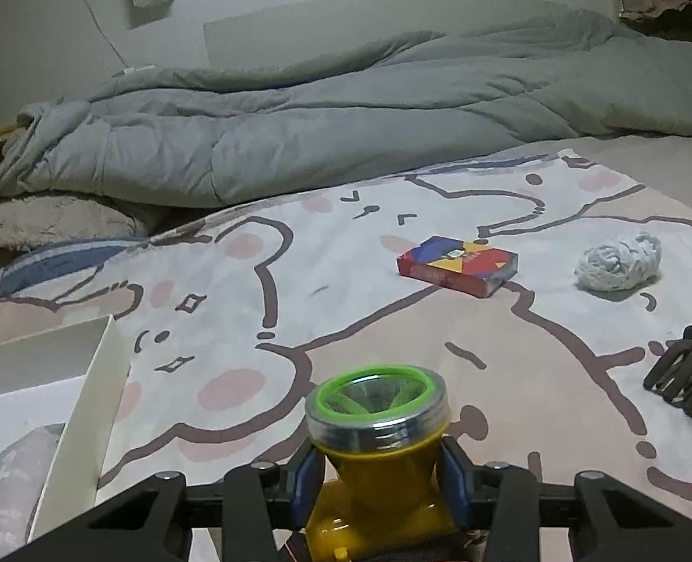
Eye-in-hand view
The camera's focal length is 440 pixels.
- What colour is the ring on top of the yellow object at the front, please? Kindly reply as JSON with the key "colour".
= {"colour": "green"}
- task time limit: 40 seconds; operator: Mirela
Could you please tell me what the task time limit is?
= The task time limit is 40 seconds.
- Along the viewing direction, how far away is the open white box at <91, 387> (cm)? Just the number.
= 25.0
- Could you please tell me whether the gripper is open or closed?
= Closed around an object.
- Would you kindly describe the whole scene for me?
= The photo shows a bed with a cartoon-patterned cover and a thick grey duvet bunched up towards the back. A small colourful box and a bundle of white string-like material lie on the cover, with part of an open white box at the left. Black gripper parts and a yellow object are in the foreground.
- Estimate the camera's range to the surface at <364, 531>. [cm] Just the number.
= 13.1
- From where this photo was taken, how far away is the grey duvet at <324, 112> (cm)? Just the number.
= 74.0
